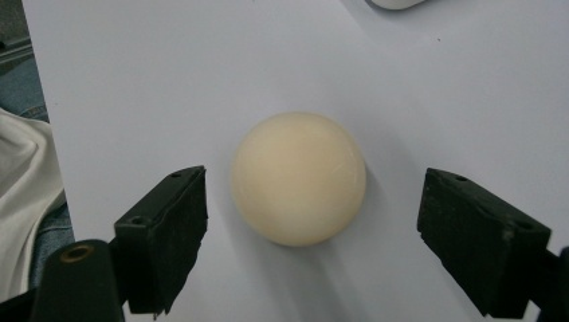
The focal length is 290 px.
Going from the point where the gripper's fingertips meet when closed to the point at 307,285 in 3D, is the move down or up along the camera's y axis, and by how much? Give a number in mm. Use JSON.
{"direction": "down", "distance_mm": 59}

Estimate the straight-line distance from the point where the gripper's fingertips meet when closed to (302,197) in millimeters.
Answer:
20

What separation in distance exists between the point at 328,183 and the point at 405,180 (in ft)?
0.210

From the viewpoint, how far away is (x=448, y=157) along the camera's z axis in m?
0.173

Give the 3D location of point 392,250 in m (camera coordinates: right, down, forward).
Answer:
(0.059, 0.048, 0.157)

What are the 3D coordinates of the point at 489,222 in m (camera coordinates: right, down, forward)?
(0.049, 0.015, 0.070)

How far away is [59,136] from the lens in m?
0.193

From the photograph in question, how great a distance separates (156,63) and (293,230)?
0.159 m

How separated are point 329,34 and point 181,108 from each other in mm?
116

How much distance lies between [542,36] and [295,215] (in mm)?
216

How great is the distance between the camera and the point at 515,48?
197mm

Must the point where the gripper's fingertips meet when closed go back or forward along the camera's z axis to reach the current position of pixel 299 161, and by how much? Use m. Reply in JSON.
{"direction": "forward", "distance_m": 0.023}

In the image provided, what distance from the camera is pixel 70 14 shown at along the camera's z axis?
230 mm

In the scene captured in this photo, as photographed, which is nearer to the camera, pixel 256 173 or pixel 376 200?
pixel 256 173

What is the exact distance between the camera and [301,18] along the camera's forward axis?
0.710 feet

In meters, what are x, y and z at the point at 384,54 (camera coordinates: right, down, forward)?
(0.069, -0.074, 0.201)

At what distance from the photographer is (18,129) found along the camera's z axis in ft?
0.941

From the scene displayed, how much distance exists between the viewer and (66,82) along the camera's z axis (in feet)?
0.681

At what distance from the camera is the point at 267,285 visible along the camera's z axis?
6.08 inches

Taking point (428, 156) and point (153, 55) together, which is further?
point (153, 55)

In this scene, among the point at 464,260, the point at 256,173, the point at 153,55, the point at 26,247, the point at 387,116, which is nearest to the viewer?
the point at 464,260

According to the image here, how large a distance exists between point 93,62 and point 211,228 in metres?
0.156

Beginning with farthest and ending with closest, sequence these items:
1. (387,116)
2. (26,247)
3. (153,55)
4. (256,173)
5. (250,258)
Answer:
(26,247), (153,55), (387,116), (250,258), (256,173)

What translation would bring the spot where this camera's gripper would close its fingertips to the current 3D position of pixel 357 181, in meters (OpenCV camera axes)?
(0.025, 0.003, 0.023)

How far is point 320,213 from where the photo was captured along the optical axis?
13.0 centimetres

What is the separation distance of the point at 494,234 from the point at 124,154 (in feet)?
0.632

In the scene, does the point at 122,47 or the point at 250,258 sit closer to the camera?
the point at 250,258
